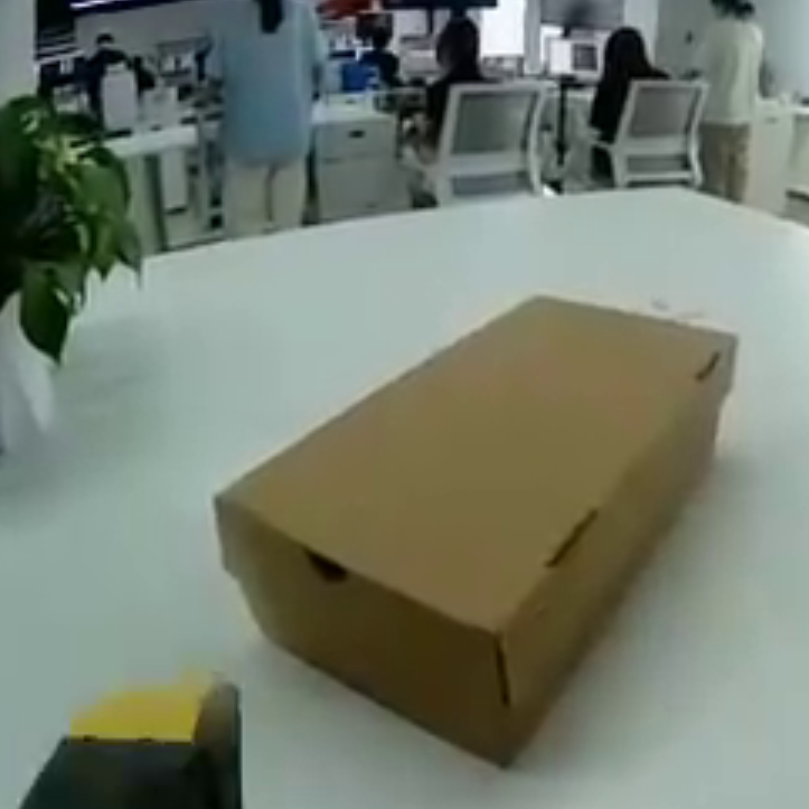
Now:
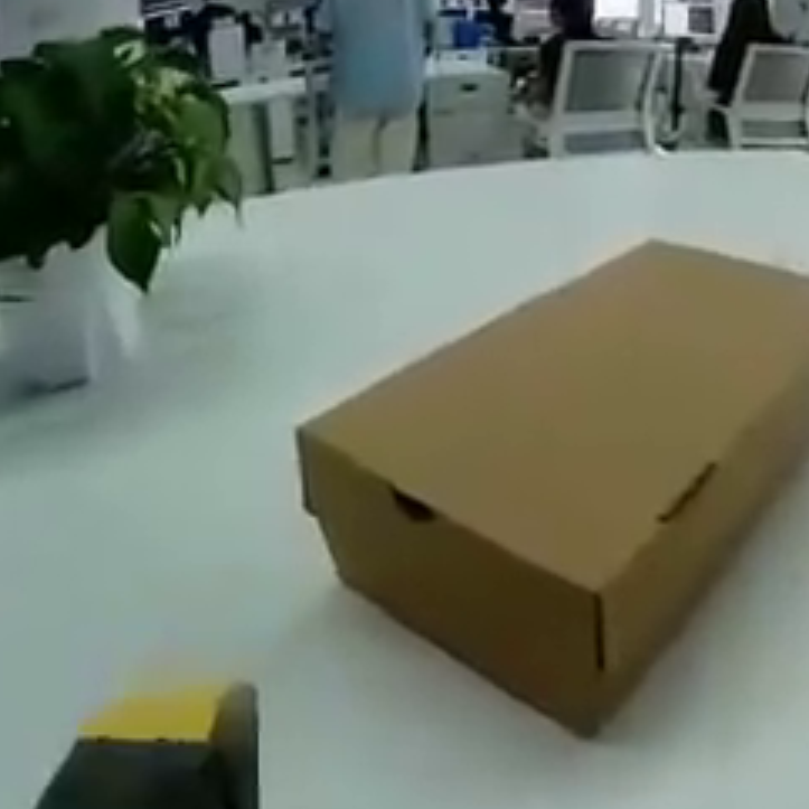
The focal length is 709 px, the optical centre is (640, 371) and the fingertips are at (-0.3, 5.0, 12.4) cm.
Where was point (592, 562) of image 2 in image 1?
[490, 606]
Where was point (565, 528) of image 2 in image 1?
[464, 576]
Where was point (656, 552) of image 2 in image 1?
[546, 595]
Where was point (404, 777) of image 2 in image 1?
out of view
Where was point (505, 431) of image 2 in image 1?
[404, 491]
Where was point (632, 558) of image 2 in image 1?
[525, 602]
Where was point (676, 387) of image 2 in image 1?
[559, 441]
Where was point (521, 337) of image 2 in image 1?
[419, 398]
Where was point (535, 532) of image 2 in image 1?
[438, 581]
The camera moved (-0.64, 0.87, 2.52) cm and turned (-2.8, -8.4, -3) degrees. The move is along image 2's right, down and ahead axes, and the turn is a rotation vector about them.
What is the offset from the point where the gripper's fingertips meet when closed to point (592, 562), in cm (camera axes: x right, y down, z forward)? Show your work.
Match in image 1: (490, 606)
Lens distortion: small
With the camera's turn undone = (490, 606) rotated by (2.8, 8.4, 3) degrees = (587, 558)
Disparity in x = 587 - 592 = -5 px, too small to triangulate
Depth ~ 21.6 cm
Right of the camera ~ -1.5 cm
Down from the camera ~ 6.0 cm
Offset = (right, down, depth) - fingertips = (-1.5, 6.0, 21.6) - (-0.3, 5.0, 12.4) = (-1.2, 1.0, 9.2) cm
If I closed now, would that point be between the fingertips? no
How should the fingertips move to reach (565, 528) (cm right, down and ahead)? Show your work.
Match in image 1: (464, 576)
Lens distortion: small
With the camera's turn undone = (464, 576) rotated by (2.8, 8.4, 3) degrees = (564, 528)
Disparity in x = 564 - 565 = -1 px, too small to triangulate
Depth ~ 23.0 cm
Right of the camera = (x - centre x) * depth / focal length = (565 - 640) * 23.0 / 709 = -2.4 cm
Down from the camera = (y - centre y) * depth / focal length = (528 - 371) * 23.0 / 709 = 5.1 cm
Offset = (right, down, depth) - fingertips = (-2.4, 5.1, 23.0) - (-0.3, 5.0, 12.4) = (-2.1, 0.1, 10.6) cm
If I closed now, would that point be between the fingertips? no
